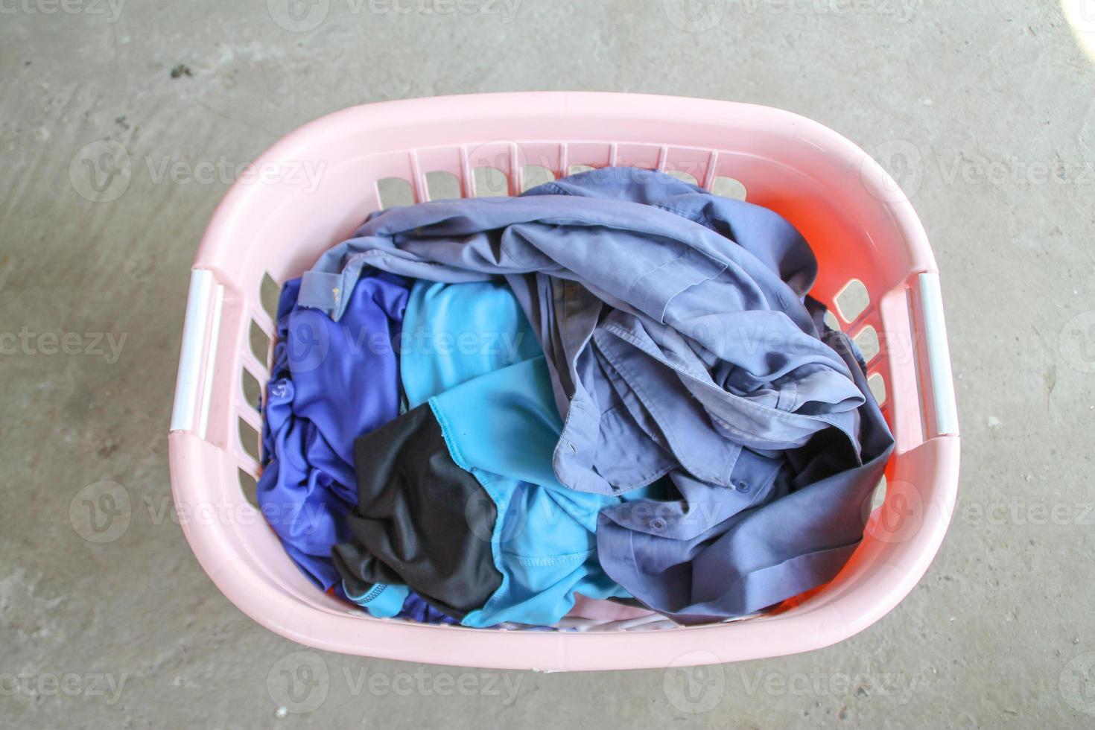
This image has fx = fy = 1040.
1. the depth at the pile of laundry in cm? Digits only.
77.2
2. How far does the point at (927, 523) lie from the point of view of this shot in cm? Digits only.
74.3
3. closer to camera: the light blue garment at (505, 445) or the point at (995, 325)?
light blue garment at (505, 445)
